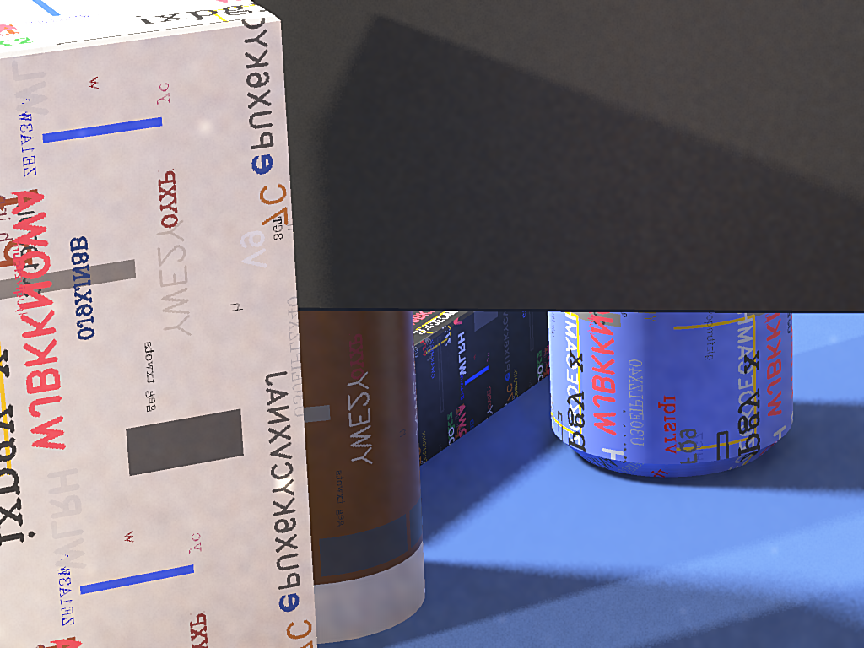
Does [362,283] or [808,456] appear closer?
[362,283]

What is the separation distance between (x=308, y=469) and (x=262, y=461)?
15.0cm

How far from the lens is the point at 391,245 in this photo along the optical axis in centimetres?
69.6

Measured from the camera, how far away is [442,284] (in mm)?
697

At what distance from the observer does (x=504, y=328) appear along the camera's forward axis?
2.998ft

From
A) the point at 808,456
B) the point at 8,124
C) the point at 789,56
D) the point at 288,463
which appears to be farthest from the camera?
the point at 808,456

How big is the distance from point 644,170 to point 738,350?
17.8cm

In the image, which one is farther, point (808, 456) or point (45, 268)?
point (808, 456)

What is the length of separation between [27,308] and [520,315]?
34.8cm

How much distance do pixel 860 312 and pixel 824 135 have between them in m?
0.039

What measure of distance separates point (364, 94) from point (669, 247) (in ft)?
0.231

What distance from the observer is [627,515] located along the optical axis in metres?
0.844

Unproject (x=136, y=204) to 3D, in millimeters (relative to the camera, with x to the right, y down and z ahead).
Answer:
(-52, -21, 590)

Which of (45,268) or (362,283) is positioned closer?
(45,268)

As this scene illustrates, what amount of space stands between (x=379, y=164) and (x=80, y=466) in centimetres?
12.0

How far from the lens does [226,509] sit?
0.614 metres

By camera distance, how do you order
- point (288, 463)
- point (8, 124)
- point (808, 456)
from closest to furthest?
point (8, 124) → point (288, 463) → point (808, 456)

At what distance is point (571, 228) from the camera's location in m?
0.689

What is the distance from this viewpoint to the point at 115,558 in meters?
0.608

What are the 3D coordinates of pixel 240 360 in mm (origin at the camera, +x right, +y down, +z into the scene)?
(-35, 7, 606)

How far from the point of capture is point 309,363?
2.477 ft

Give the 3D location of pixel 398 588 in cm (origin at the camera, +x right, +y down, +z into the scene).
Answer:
(-0.8, 6.2, 78.4)

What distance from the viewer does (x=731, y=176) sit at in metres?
0.681
